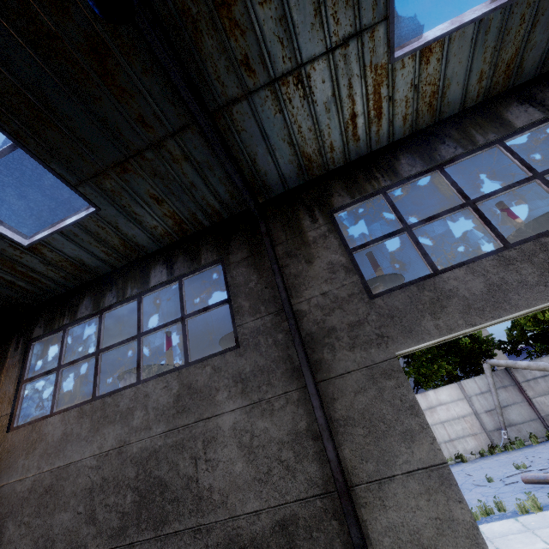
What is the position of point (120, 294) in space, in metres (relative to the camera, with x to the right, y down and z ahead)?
(-3.67, 0.48, 6.54)

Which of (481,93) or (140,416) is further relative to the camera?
(481,93)

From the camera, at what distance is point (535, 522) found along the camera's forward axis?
711 centimetres

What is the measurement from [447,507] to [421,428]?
812 mm

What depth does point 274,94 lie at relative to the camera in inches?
183

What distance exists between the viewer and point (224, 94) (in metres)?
4.50

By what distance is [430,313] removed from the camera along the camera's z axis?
4.17 m

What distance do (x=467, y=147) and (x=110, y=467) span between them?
871 centimetres

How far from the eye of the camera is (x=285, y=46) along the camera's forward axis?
417 cm

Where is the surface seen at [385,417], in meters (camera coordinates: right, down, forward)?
(1.53, 1.97, 3.79)

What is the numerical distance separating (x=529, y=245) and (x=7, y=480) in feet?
33.3

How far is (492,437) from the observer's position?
15781 millimetres

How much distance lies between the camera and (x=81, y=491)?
476 centimetres

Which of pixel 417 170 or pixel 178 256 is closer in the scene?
pixel 417 170

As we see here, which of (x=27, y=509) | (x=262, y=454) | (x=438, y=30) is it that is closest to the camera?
(x=262, y=454)

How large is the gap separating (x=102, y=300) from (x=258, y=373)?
452 cm

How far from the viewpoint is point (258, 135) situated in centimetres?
514

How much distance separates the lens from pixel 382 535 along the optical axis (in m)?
3.30

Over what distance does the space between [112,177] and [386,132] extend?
5.48 metres

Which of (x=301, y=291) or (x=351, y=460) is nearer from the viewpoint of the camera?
(x=351, y=460)

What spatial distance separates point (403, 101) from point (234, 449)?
6.80 m

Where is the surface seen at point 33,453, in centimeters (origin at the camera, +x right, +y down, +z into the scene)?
(-477, 354, 543)

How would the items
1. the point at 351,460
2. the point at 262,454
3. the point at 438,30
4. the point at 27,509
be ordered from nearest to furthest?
the point at 351,460, the point at 262,454, the point at 438,30, the point at 27,509
